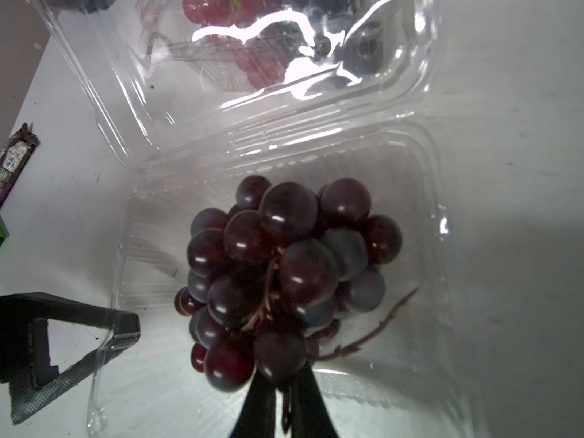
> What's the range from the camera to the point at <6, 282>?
That's 28.8 cm.
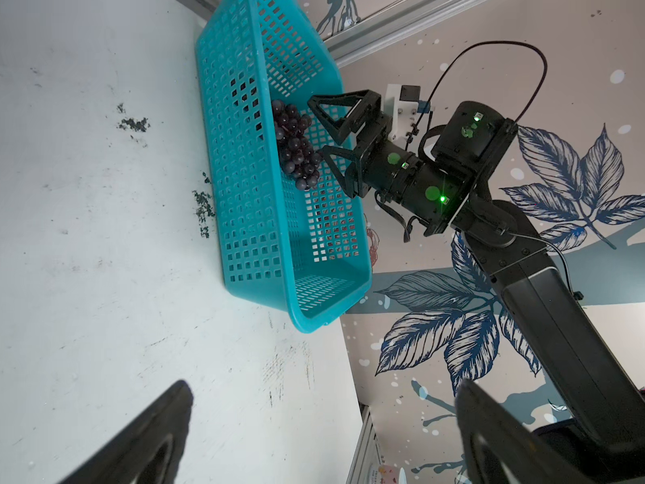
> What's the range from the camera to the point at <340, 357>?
That's 55.2 cm.
